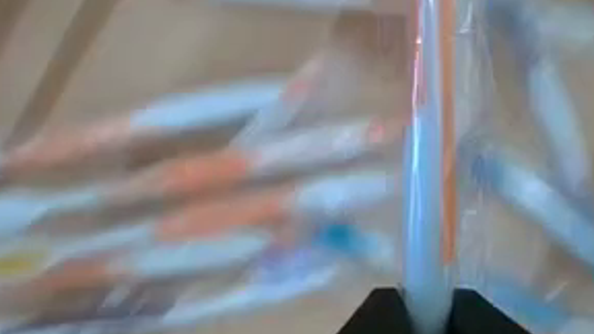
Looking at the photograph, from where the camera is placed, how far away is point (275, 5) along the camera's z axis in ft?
0.904

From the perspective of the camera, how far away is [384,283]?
0.929 ft

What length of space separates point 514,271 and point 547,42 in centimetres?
10.2

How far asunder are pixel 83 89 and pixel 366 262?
131 millimetres

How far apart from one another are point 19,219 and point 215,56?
0.096 m

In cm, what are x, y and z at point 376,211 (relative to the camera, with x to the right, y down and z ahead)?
(3.4, 1.9, 27.8)

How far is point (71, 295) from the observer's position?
266 millimetres

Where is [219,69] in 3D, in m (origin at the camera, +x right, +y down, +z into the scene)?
(-0.030, -0.039, 0.274)

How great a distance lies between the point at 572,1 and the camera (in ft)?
0.952

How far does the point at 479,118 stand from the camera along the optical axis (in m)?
0.285

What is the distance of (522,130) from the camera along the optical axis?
0.288 m

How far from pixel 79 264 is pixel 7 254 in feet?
0.083

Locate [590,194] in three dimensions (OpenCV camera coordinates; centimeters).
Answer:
(13.4, 1.3, 29.3)

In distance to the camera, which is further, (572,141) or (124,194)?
(572,141)

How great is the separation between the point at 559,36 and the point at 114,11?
187mm

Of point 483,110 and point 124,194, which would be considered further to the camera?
point 483,110

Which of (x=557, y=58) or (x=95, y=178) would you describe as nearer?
(x=95, y=178)

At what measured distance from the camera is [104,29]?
0.881ft

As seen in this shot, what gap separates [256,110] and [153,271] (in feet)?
0.246

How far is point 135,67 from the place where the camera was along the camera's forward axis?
270mm

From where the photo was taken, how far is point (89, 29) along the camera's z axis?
0.268 metres
